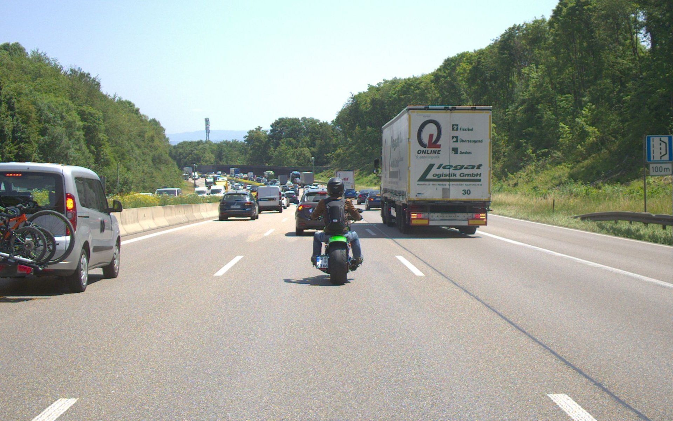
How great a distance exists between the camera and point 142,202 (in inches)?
1605

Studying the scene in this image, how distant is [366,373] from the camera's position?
9859mm

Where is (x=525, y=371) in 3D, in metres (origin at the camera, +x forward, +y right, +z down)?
(9.88, 1.58, 1.34)

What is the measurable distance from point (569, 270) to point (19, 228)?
1032 cm

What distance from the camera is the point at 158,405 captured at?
8353 mm

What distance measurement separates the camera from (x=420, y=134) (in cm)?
3554

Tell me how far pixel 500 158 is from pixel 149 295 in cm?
2080

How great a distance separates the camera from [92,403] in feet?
27.4

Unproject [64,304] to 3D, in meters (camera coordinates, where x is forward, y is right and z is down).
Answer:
(15.09, -3.39, 1.23)

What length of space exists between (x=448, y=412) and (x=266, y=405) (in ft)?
4.20

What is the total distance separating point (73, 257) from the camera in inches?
631

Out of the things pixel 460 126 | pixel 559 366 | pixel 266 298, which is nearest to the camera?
pixel 559 366

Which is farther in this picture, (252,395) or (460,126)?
(460,126)

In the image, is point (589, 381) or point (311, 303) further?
point (311, 303)

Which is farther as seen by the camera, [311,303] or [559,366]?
[311,303]

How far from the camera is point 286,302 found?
612 inches

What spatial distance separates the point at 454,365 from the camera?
10150 millimetres

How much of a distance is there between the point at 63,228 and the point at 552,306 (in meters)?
6.49

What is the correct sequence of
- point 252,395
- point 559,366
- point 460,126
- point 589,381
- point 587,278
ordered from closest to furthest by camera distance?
point 252,395, point 589,381, point 559,366, point 587,278, point 460,126

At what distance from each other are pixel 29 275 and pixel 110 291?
214 cm

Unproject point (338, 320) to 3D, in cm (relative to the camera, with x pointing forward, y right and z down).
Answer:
(1352, 5, 128)

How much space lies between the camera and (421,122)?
35.9m

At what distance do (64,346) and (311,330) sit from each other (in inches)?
103
